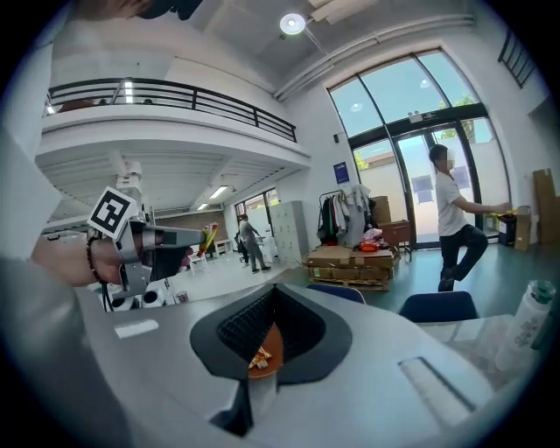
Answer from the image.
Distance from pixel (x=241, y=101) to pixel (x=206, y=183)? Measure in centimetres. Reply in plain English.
distance from pixel (x=206, y=183) to pixel (x=241, y=101) is roughly 214.6 cm
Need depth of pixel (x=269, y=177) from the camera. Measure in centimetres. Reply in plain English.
From the lens, pixel (x=269, y=177) is about 408.3 cm away.
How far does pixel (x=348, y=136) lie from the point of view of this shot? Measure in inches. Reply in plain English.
Looking through the camera, pixel (x=348, y=136) is about 100.0 in away.
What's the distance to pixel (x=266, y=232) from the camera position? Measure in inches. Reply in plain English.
Looking through the camera, pixel (x=266, y=232) is about 170.6 in away.
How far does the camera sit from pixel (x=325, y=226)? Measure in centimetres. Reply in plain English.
Pixel (x=325, y=226) appears at a camera distance of 266.4 cm.
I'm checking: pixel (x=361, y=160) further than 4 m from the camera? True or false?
false
